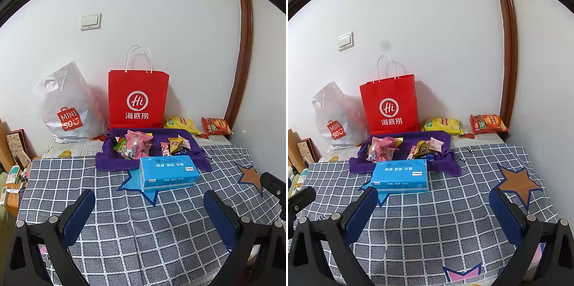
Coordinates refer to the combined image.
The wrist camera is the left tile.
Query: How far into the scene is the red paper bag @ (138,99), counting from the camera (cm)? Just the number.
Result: 52
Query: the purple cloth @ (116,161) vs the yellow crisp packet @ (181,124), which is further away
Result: yellow crisp packet
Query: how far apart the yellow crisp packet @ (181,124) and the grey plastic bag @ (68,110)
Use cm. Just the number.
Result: 51
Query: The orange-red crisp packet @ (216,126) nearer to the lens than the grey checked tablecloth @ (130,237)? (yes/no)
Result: no
